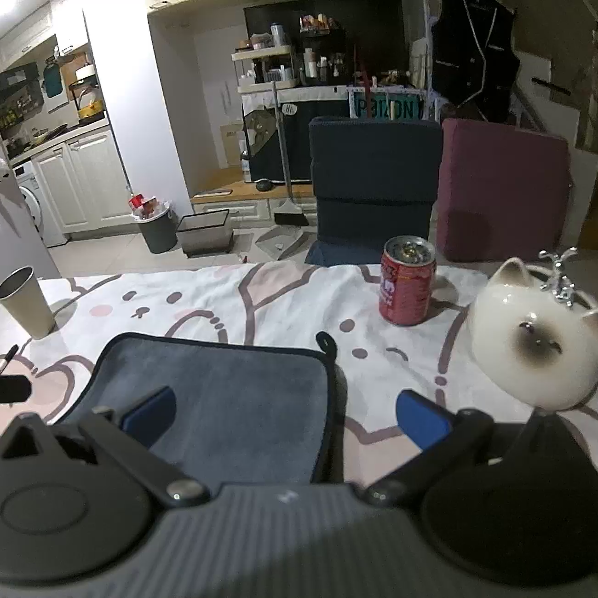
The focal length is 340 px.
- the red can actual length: 11 centimetres
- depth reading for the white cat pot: 25 centimetres
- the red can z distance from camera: 36 centimetres
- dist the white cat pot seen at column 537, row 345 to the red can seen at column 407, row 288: 15 centimetres
